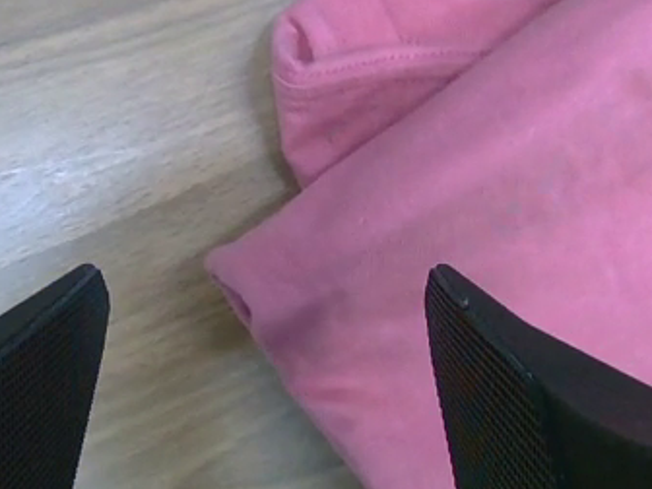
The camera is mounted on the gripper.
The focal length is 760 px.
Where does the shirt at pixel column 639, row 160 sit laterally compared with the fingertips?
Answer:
Right: 4.1 in.
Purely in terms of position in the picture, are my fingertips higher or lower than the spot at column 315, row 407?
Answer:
Higher.
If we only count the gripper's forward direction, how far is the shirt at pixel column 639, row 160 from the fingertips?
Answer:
Approx. 2.3 in.
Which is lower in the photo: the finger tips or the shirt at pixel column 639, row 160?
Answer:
The finger tips.
